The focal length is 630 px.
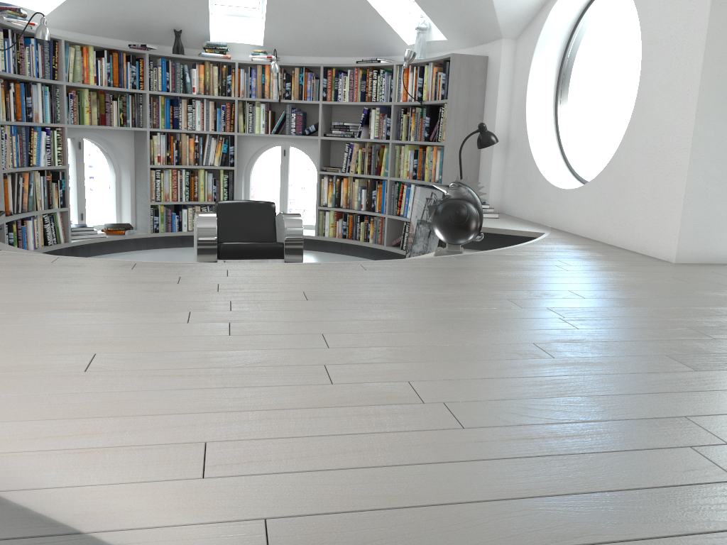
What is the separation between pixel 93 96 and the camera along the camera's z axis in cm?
612

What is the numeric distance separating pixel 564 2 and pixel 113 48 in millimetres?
4197

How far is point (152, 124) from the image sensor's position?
663cm

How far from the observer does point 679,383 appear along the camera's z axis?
5.35ft

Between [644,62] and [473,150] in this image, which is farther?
[473,150]

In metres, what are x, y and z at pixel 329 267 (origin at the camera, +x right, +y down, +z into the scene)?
(-0.16, 0.06, 2.87)

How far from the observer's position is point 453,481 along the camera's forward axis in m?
1.11

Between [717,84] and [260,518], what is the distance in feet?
10.9

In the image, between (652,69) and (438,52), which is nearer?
(652,69)

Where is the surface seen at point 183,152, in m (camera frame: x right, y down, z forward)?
(-1.95, -1.10, 6.81)

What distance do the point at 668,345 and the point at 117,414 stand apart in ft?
5.22

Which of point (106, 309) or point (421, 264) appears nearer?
point (106, 309)

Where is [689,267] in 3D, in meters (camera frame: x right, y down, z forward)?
(1.73, 0.07, 3.33)

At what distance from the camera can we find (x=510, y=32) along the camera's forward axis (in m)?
5.21

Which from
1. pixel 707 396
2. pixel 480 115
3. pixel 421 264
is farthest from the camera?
pixel 480 115

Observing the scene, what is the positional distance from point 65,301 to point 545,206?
3654mm

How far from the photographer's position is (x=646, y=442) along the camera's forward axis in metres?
1.29

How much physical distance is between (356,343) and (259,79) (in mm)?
5626

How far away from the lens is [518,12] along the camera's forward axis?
494cm

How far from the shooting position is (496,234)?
453 cm

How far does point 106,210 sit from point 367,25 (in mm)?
21875

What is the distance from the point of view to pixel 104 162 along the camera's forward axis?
2525 cm

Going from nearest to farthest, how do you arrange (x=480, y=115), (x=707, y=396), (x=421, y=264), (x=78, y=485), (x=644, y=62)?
(x=78, y=485) < (x=707, y=396) < (x=421, y=264) < (x=644, y=62) < (x=480, y=115)
